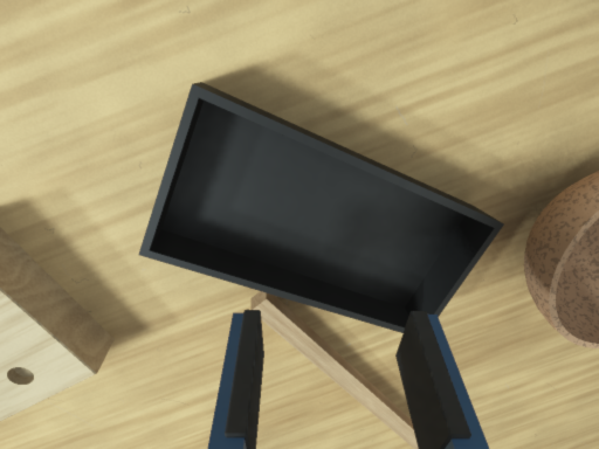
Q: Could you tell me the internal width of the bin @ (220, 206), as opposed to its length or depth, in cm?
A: 6.0 centimetres
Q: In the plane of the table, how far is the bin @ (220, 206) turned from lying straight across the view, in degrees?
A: 25°
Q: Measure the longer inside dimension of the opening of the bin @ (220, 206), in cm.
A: 12.8 centimetres
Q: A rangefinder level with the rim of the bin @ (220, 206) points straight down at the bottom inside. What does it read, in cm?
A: 1.9 centimetres
